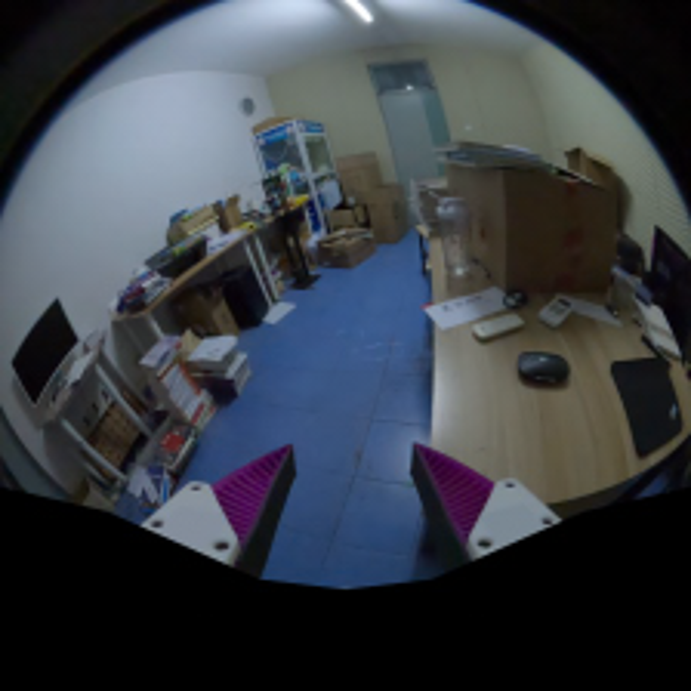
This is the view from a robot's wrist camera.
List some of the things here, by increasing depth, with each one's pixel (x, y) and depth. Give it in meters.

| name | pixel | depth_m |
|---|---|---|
| black computer mouse | [547, 368] | 0.343 |
| white remote control | [556, 313] | 0.444 |
| white remote control | [510, 322] | 0.466 |
| stack of books | [455, 152] | 0.468 |
| white paper sheet | [455, 313] | 0.551 |
| clear plastic bottle | [455, 214] | 0.555 |
| stack of books | [171, 380] | 1.204 |
| large cardboard box | [205, 313] | 1.800 |
| black trash bin | [242, 291] | 1.989 |
| white paper sheet | [285, 310] | 2.292 |
| large cardboard box | [343, 248] | 2.561 |
| large cardboard box | [359, 174] | 2.692 |
| large cardboard box | [387, 205] | 2.752 |

